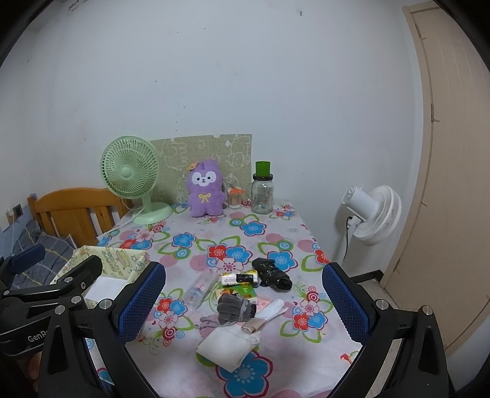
Q1. Relative to the grey glove, does the green fan belong to the foreground or the background of the shot?
A1. the background

Q2. Which object has less sideways clearance from the picture's left border, the purple plush toy or the green fan?
A2. the green fan

Q3. To make the purple plush toy's bounding box enclose the green fan as well, do you extend it on the left or right side?
A3. left

